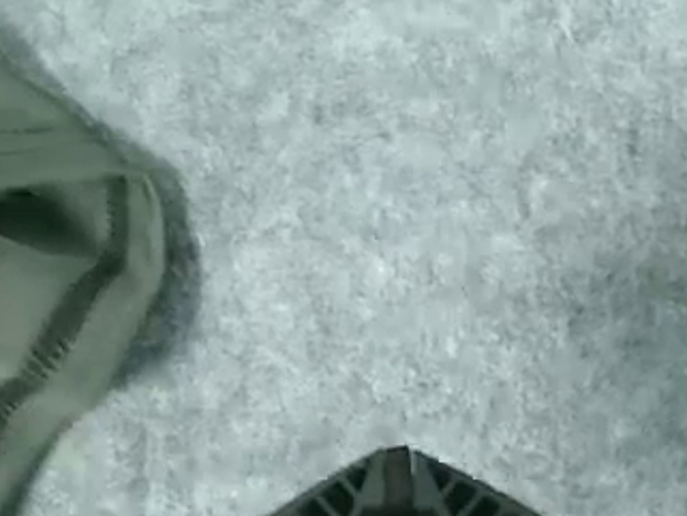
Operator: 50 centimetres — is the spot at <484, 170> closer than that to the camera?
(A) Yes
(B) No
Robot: (A) Yes
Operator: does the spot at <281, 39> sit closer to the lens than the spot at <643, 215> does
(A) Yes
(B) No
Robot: (B) No
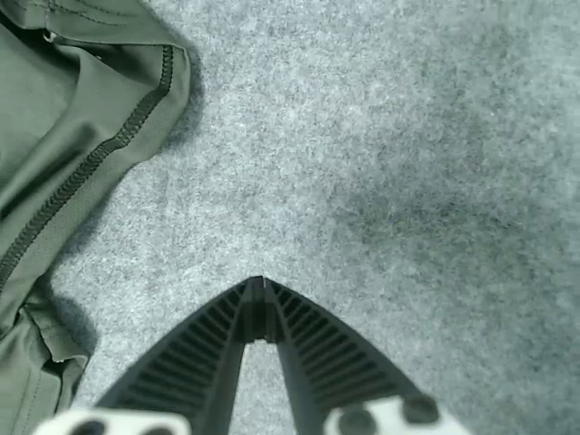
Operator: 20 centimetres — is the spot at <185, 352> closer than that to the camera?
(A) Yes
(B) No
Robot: (A) Yes
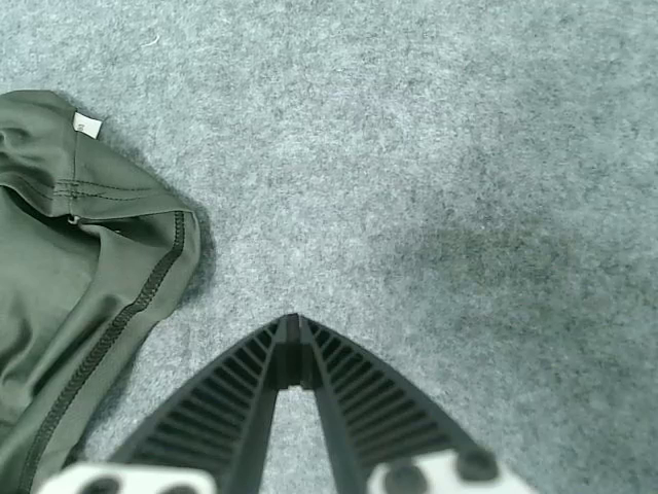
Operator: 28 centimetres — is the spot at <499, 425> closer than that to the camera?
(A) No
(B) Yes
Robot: (B) Yes
